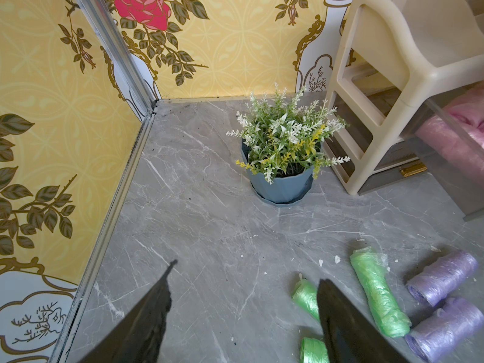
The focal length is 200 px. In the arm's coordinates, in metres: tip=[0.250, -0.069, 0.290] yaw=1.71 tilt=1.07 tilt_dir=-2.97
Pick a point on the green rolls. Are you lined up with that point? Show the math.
Green rolls: at (379, 292)
Spot straight below the gripper: (253, 315)
Error right in the picture ≈ 0.187 m
Error up in the picture ≈ 0.023 m
Picture right, in the arm's axes = (cos(yaw), sin(yaw)) = (cos(1.71), sin(1.71)) = (-0.139, 0.990)
Picture up, in the arm's axes = (-sin(yaw), cos(yaw)) = (-0.990, -0.139)
Move = error right × picture right + error up × picture up = 0.187 × (-0.139, 0.990) + 0.023 × (-0.990, -0.139) = (-0.049, 0.182) m
Goal = tip + move = (0.250, -0.069) + (-0.049, 0.182) = (0.201, 0.113) m
Distance to move = √((-0.049)² + 0.182²) = 0.188 m
Lined up (within 0.02 m)? 0.188 ≥ 0.02, so no
